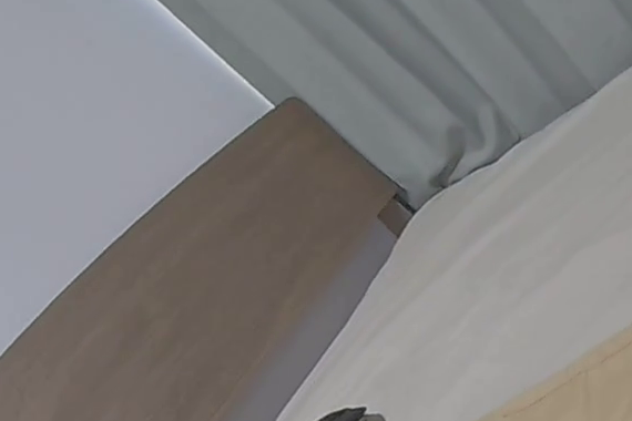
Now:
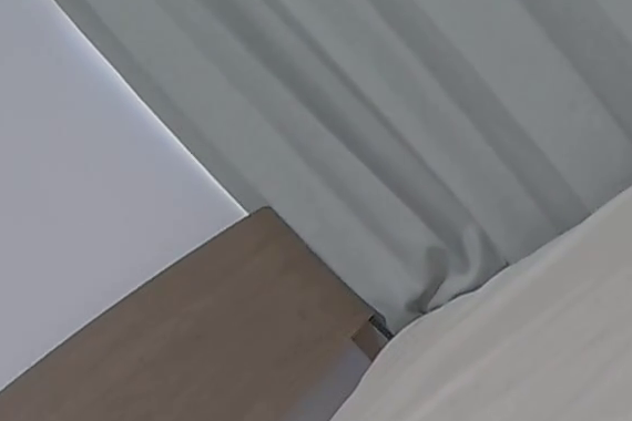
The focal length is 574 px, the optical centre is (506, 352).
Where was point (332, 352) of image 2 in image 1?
[361, 228]
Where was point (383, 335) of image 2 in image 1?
[407, 209]
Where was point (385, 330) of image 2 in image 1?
[408, 205]
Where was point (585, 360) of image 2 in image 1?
[611, 195]
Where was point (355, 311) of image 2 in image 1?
[381, 189]
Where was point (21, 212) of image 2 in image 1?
[67, 118]
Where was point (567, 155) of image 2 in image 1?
[575, 39]
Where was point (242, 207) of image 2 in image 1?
[269, 101]
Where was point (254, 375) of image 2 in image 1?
[299, 248]
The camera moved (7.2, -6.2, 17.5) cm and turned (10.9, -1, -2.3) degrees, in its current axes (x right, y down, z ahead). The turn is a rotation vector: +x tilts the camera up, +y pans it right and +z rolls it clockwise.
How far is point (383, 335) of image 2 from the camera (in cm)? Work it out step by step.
Same point in image 1: (407, 209)
Lens distortion: small
With the camera's turn undone = (407, 209) rotated by (-10.9, 1, 2.3) degrees = (423, 318)
Shift in x = 423 − 383 = 40 px
Pixels from centre = 423 − 506 = -83 px
Depth = (focal length × move right − pixels from centre × move ahead) ÷ shift = (574 × 7.2 − (-83) × 17.5) ÷ 40 = (4132.8 − (-1452.5)) ÷ 40 = 5585.3 ÷ 40 = 139.6 cm
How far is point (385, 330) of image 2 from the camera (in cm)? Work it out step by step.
Same point in image 1: (408, 205)
Lens distortion: small
With the camera's turn undone = (408, 205) rotated by (-10.9, 1, 2.3) degrees = (425, 314)
Shift in x = 425 − 385 = 40 px
Pixels from centre = 425 − 506 = -81 px
Depth = (focal length × move right − pixels from centre × move ahead) ÷ shift = (574 × 7.2 − (-81) × 17.5) ÷ 40 = (4132.8 − (-1417.5)) ÷ 40 = 5550.3 ÷ 40 = 138.8 cm
